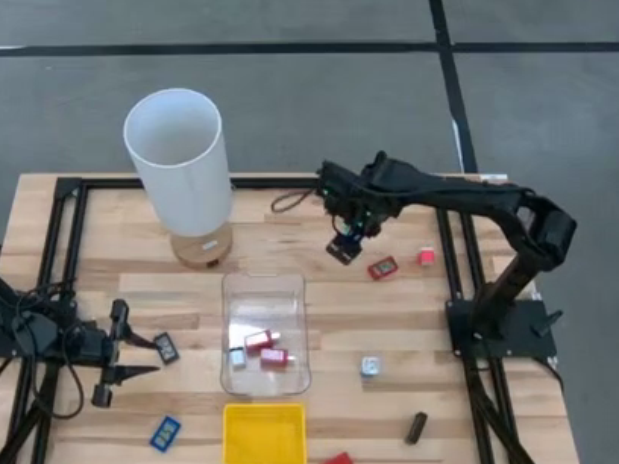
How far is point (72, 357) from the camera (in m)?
0.801
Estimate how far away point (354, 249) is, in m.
0.928
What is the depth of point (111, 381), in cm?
79.0
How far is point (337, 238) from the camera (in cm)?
93.5
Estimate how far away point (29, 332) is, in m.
0.743
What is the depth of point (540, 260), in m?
0.687
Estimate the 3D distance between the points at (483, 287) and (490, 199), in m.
0.280
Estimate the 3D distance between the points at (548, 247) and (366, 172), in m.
0.301
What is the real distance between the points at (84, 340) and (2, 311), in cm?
16.8
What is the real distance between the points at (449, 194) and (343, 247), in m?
0.254
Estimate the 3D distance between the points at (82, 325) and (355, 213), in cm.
51.6
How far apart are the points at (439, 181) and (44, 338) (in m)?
0.651
